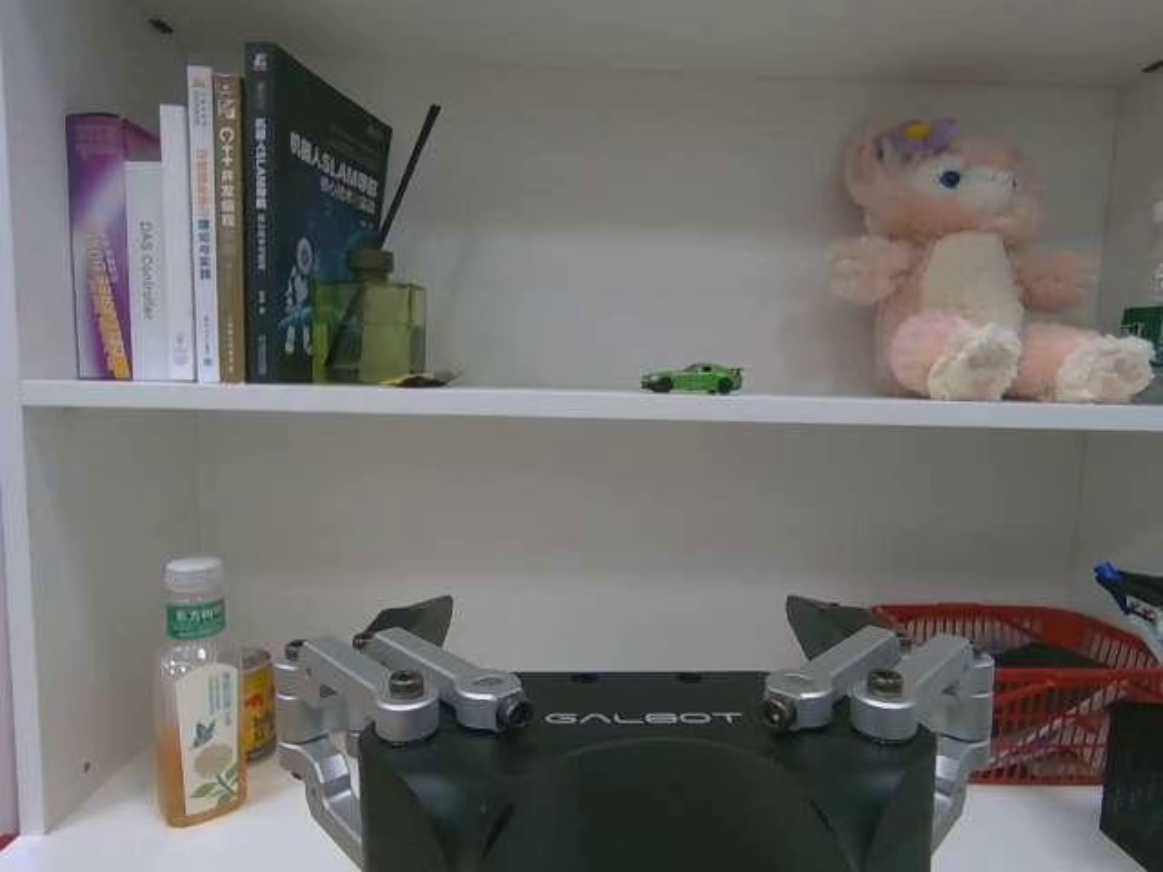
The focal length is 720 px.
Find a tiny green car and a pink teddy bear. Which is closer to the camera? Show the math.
Tiny green car: at (691, 380), depth ≈ 57.4 cm
Pink teddy bear: at (962, 273), depth ≈ 63.6 cm
Compare the depths: 57.4 < 63.6
Closer: tiny green car
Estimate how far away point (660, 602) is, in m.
0.780
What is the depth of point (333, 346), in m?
0.623
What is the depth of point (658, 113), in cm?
72.8
